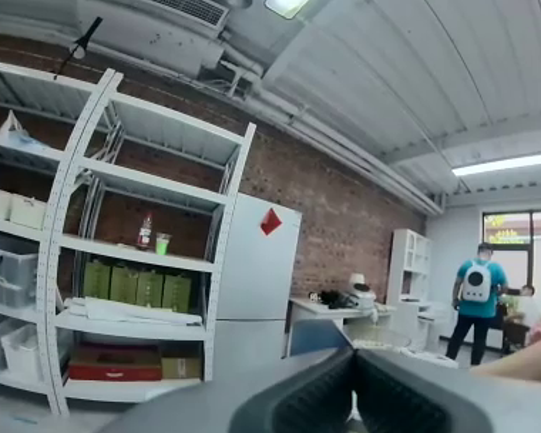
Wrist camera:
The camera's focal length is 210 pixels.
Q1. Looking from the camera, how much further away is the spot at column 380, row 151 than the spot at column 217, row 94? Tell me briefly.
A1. 75 cm.

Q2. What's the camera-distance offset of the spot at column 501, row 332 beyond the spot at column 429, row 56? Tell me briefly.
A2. It's 56 cm deeper.

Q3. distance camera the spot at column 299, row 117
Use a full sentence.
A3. The camera is 208 cm from the spot at column 299, row 117.

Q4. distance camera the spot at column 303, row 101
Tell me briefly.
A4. Its depth is about 235 cm.

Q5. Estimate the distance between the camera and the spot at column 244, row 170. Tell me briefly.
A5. That's 220 cm.

